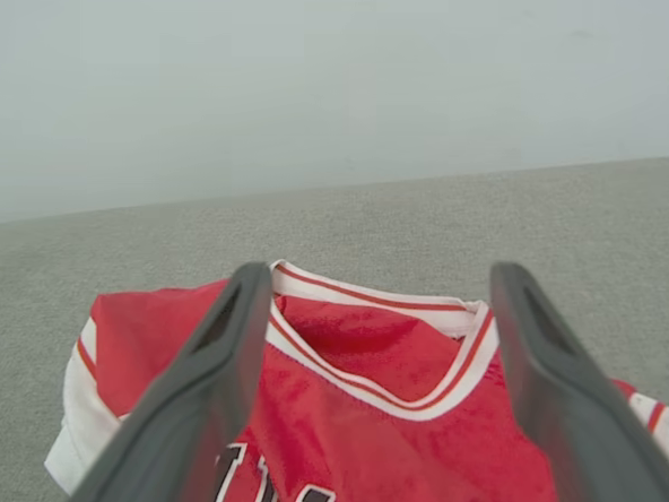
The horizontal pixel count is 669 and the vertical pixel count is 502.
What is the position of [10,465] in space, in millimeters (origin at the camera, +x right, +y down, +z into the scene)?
(-164, 109, 287)

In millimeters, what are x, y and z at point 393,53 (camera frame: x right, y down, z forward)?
(65, -219, 602)

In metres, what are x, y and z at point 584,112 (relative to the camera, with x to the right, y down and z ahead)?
(0.284, -0.158, 0.605)

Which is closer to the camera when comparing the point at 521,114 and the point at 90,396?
the point at 90,396

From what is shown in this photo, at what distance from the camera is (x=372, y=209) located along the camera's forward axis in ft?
1.469

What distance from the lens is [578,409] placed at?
73mm

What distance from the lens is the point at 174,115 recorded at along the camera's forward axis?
0.680 metres

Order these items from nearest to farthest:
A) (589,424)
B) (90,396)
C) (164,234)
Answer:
(589,424) < (90,396) < (164,234)

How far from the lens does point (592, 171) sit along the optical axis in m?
0.453

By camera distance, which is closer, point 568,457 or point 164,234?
point 568,457

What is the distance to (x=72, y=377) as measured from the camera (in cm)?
24.9

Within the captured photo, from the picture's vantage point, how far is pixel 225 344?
3.41 inches

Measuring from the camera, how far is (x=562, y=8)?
551 mm

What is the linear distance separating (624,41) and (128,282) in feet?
1.768

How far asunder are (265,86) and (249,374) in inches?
23.50

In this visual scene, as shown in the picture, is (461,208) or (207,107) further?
(207,107)

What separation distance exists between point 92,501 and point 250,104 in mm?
631

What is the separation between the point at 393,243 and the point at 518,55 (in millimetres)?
322

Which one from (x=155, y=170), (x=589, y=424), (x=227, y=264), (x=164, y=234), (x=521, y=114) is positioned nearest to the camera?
(x=589, y=424)

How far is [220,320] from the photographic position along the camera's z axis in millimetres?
93

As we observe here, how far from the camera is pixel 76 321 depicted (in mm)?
380

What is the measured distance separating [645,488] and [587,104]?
622 millimetres

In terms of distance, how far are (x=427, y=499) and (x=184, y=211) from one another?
385 millimetres
